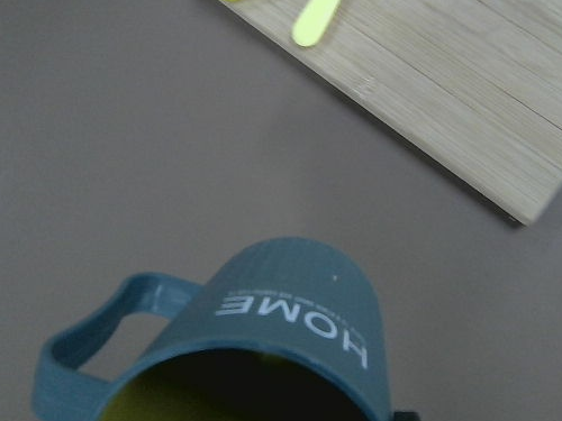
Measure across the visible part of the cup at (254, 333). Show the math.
Real size: about 11.1 cm
Edge pixels: (62, 333), (383, 333)
Apparent size = 383 - 62 = 321 px
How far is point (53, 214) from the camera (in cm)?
40.7
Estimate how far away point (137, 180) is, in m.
0.402
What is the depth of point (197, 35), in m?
0.421
